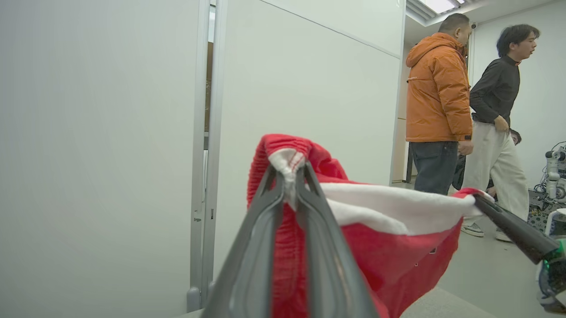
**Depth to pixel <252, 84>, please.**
Depth: 76.9 centimetres.

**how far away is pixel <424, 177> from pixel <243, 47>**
About 150.9 centimetres, straight-line.

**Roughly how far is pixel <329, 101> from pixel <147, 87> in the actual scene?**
Around 69.1 centimetres, point to point.

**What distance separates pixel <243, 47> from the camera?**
The camera is 73.5 centimetres from pixel <243, 47>.

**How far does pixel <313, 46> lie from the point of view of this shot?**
87.3 centimetres or so.

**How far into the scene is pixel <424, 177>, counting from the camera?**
154.8 centimetres from the camera.

